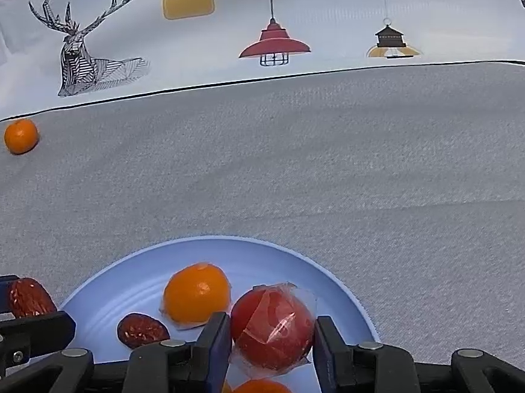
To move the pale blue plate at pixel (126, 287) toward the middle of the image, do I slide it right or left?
Right.
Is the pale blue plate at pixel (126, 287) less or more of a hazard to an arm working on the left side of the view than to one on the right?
More.
